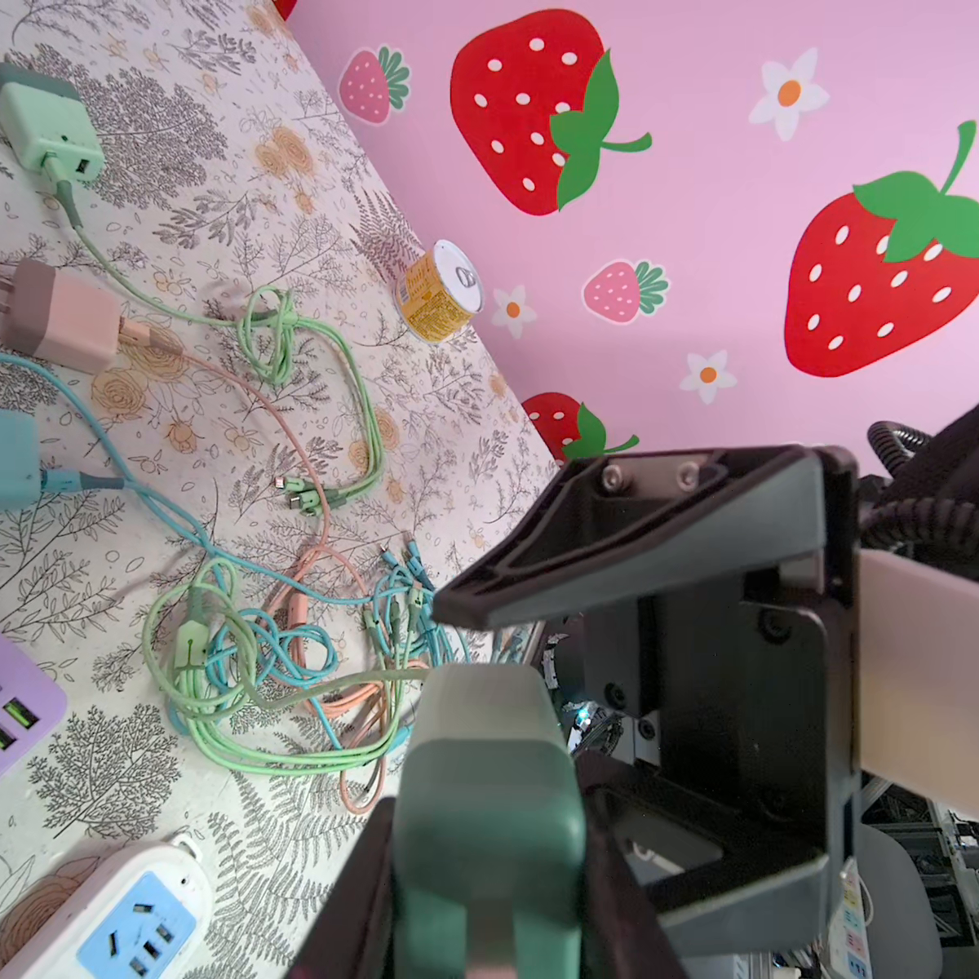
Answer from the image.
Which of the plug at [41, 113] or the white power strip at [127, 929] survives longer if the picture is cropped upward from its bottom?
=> the plug
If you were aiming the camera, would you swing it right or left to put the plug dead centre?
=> left
